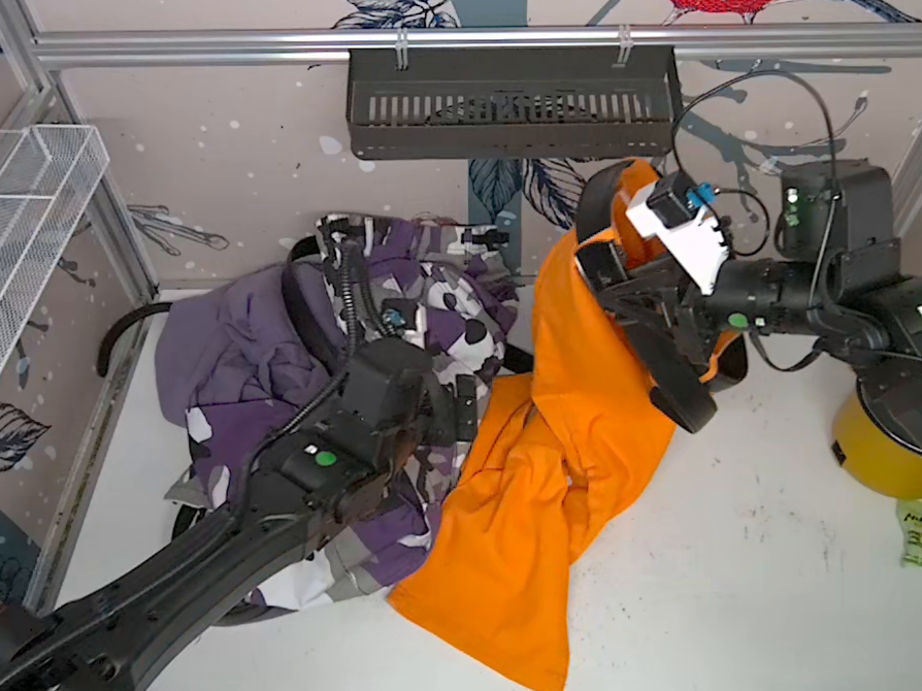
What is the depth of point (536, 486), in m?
0.94
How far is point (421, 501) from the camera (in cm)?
89.1
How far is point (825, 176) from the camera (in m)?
0.51
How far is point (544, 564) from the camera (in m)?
0.88
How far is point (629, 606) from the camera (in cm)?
88.3
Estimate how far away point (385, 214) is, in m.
1.18
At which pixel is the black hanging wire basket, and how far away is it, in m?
(404, 103), 0.959 m
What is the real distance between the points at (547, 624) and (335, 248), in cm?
58.1
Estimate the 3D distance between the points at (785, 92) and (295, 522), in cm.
88.3
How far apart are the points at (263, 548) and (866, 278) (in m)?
0.45
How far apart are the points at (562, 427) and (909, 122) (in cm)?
65.9
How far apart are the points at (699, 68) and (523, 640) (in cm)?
76.5
